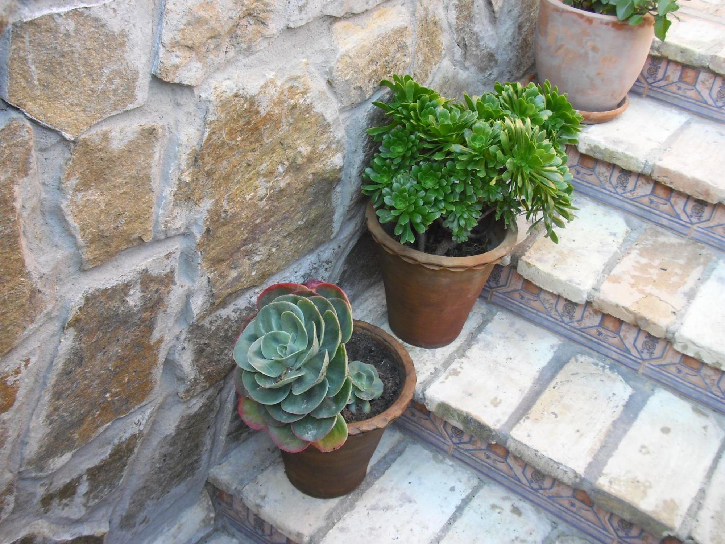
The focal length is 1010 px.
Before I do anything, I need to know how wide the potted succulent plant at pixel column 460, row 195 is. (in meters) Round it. 0.4 meters
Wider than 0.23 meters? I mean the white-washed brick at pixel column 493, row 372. no
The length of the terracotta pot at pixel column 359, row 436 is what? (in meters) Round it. 0.3 meters
